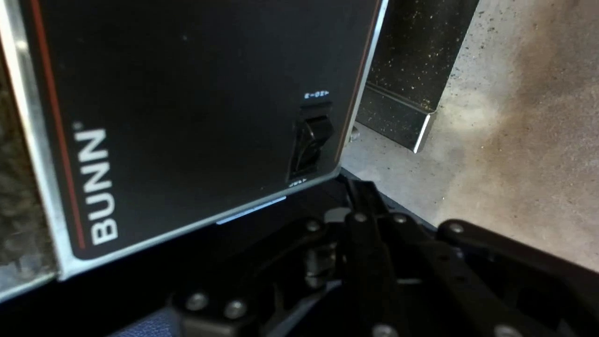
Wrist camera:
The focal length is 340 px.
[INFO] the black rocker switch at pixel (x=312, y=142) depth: 6.8 inches
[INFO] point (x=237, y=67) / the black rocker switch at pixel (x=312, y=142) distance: 2.3 inches
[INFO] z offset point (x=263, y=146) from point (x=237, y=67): 1.2 inches
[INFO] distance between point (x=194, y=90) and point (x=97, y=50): 1.3 inches
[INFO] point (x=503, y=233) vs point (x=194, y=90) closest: point (x=194, y=90)
